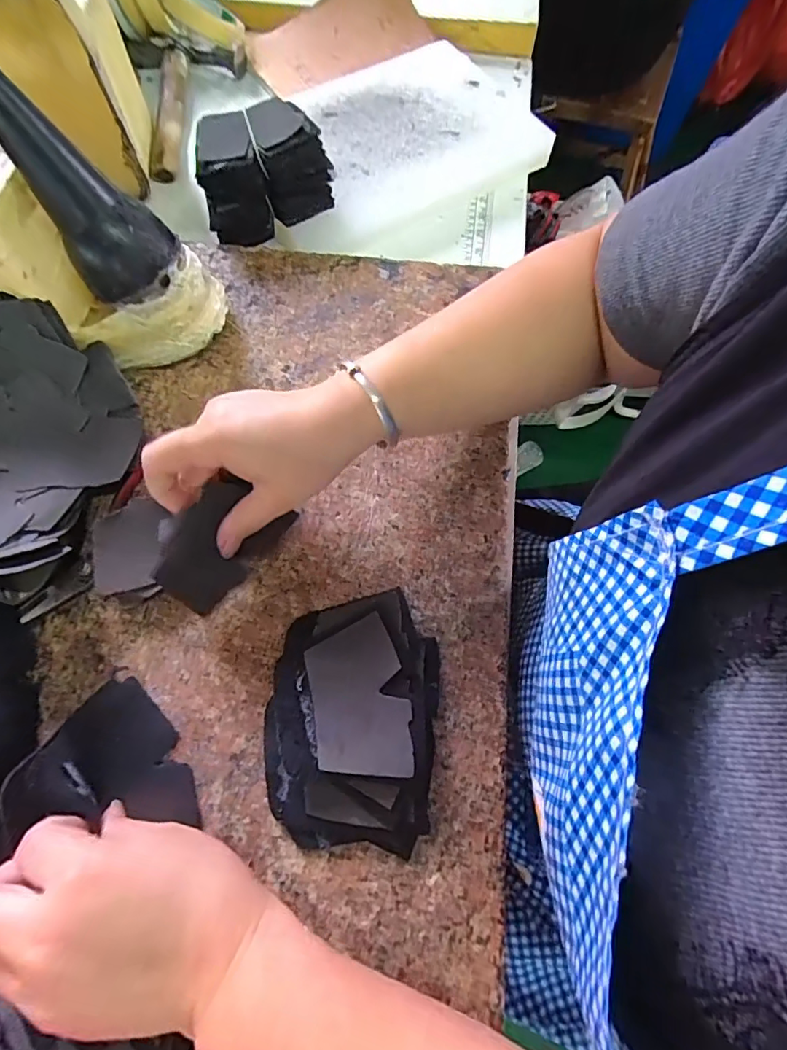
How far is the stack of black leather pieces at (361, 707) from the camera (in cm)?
30.0
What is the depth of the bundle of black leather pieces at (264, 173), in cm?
44.5
